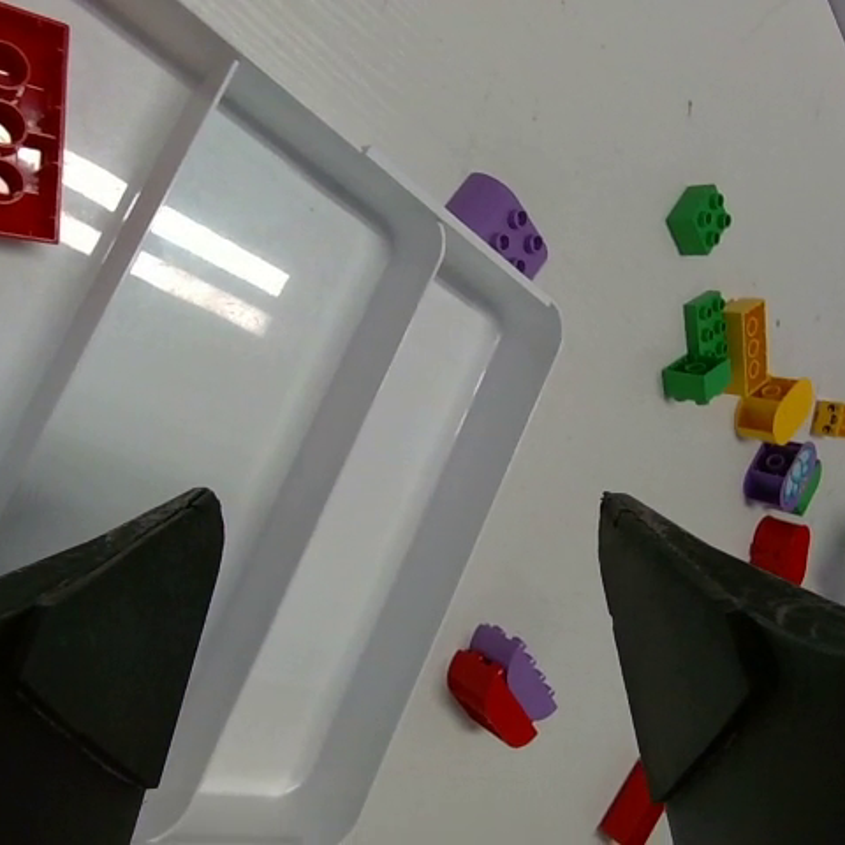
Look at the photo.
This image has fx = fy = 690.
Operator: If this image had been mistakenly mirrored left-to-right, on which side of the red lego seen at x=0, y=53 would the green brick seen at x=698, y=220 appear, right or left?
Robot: Left
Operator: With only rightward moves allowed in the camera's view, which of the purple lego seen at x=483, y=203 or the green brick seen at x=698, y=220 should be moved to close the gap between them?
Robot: The purple lego
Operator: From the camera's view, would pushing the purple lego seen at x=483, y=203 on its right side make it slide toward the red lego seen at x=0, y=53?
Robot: Yes
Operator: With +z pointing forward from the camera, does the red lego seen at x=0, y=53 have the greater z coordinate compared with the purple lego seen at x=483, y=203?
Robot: No
